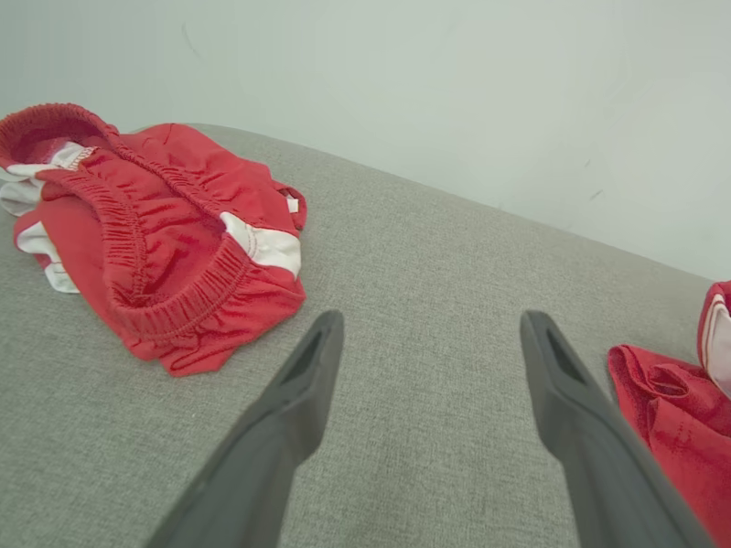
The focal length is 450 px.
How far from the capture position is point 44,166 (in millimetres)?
246

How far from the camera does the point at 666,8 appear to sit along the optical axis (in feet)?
1.477

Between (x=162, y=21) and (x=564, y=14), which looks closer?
(x=564, y=14)

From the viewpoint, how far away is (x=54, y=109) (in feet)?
0.847

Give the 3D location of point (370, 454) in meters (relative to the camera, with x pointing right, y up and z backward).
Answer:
(0.002, -0.076, -0.188)

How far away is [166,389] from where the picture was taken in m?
0.198

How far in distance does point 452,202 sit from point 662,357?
0.725 feet

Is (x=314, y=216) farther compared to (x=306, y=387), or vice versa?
(x=314, y=216)

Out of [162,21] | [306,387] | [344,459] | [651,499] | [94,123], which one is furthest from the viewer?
[162,21]

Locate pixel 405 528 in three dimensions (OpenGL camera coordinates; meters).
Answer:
(0.015, -0.098, -0.169)

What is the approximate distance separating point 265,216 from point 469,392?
0.151m

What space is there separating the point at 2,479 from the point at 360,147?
1.699ft

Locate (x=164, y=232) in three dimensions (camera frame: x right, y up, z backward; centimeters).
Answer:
(-9.8, 2.0, -23.2)

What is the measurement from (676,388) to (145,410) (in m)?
0.259

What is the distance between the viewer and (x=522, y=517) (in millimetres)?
176

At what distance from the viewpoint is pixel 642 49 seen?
0.475 m

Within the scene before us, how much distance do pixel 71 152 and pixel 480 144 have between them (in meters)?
0.449

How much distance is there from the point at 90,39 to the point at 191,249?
21.02 inches

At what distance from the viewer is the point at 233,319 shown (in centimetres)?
21.0

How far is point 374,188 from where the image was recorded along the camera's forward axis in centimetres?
39.1

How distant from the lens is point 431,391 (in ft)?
0.707

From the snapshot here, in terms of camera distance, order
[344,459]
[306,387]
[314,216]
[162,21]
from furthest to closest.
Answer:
1. [162,21]
2. [314,216]
3. [344,459]
4. [306,387]

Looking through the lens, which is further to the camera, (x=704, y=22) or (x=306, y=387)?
(x=704, y=22)
